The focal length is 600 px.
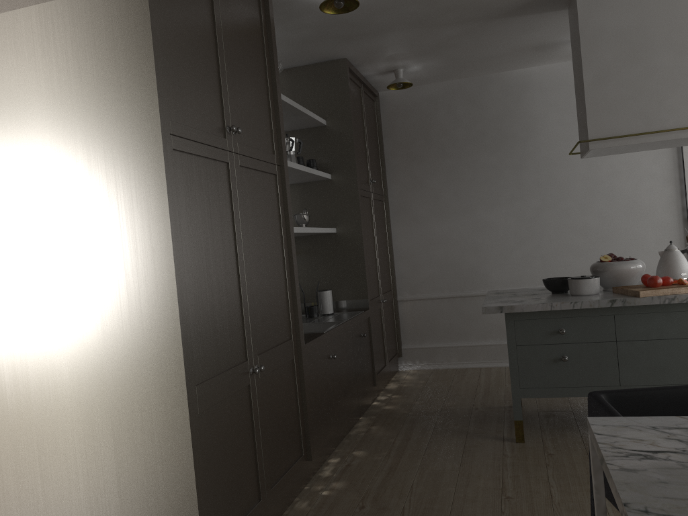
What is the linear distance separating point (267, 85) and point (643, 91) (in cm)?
194

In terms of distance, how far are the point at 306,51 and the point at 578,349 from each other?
2.45 metres

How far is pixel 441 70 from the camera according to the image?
15.0ft

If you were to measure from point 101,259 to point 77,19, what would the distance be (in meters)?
0.74

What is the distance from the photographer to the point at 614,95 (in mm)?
3128

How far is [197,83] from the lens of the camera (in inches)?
81.7

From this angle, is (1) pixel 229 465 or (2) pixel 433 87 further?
(2) pixel 433 87

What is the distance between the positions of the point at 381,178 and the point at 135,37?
3.35m

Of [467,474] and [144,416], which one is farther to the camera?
[467,474]

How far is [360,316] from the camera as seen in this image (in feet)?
12.6

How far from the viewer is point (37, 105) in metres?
1.89

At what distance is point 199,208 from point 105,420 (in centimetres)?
74

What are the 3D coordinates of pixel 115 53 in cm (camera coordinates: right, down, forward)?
(-69, -62, 180)

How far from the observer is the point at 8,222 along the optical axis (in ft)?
6.35

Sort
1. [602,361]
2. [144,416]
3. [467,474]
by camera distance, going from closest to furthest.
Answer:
[144,416], [467,474], [602,361]

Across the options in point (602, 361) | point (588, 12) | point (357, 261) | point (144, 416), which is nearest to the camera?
point (144, 416)

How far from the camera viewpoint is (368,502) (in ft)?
8.29

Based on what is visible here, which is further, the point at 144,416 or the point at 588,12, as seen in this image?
the point at 588,12

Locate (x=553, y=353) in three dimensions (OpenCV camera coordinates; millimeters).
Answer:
(1058, 483, 3004)

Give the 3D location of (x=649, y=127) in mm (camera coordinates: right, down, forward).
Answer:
(1584, -674, 3090)

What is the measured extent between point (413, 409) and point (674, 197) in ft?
8.45

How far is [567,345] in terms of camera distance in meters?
2.98

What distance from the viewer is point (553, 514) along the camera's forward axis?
227cm
